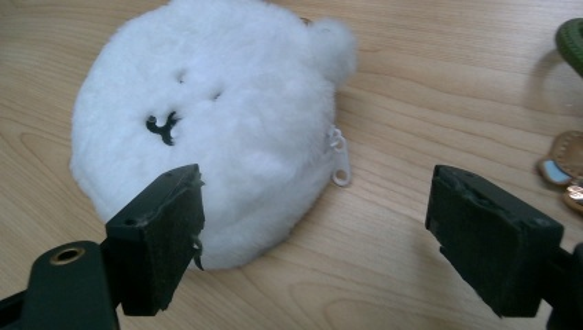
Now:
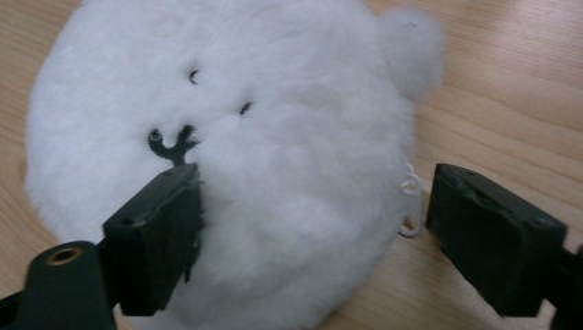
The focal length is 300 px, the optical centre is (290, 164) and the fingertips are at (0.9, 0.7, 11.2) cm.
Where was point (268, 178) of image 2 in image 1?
[231, 140]
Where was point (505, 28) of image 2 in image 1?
[426, 27]
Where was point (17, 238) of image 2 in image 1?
[66, 210]
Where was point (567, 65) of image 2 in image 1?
[471, 50]
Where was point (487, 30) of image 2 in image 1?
[413, 31]
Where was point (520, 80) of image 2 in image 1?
[434, 65]
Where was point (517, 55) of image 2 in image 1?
[433, 47]
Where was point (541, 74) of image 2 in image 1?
[450, 59]
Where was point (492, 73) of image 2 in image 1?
[414, 62]
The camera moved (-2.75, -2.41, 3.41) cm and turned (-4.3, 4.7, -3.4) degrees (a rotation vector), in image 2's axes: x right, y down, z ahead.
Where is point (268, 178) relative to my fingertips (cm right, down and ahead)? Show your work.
In image 1: (231, 140)
Lens distortion: small
With the camera's turn undone = (231, 140) rotated by (4.3, -4.7, 3.4) degrees = (207, 112)
Disparity in y = 112 − 178 = -66 px
Pixels from centre = 112 − 164 = -52 px
Depth = (focal length × move down − pixels from centre × move ahead) / disparity = (300 × (-2.41) − (-52) × 3.41) / (-66) = (-723 − (-177.32)) / (-66) = -545.68 / (-66) = 8.3 cm
Right of the camera = (x − centre x) × depth / focal length = (268 − 290) × 8.3 / 300 = -0.6 cm
Down from the camera = (y − centre y) × depth / focal length = (178 − 164) × 8.3 / 300 = 0.4 cm
Offset = (right, down, depth) − fingertips = (-0.6, 0.4, 8.3) − (0.9, 0.7, 11.2) = (-1.5, -0.3, -2.9) cm
Is that point where the fingertips would close? maybe
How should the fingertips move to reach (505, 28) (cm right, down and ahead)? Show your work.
In image 1: (426, 27)
Lens distortion: small
With the camera's turn undone = (426, 27) rotated by (4.3, -4.7, 3.4) degrees = (410, 12)
Disparity in x = 410 − 505 = -95 px
Pixels from centre = 410 − 290 = 120 px
Depth = (focal length × move right − pixels from centre × move ahead) / disparity = (300 × (-2.75) − 120 × 3.41) / (-95) = (-825 − 409.2) / (-95) = -1234.2 / (-95) = 13.0 cm
Right of the camera = (x − centre x) × depth / focal length = (505 − 290) × 13.0 / 300 = 9.3 cm
Down from the camera = (y − centre y) × depth / focal length = (28 − 164) × 13.0 / 300 = -5.9 cm
Offset = (right, down, depth) − fingertips = (9.3, -5.9, 13.0) − (0.9, 0.7, 11.2) = (8.4, -6.6, 1.8) cm
Is that point where the fingertips would close? no
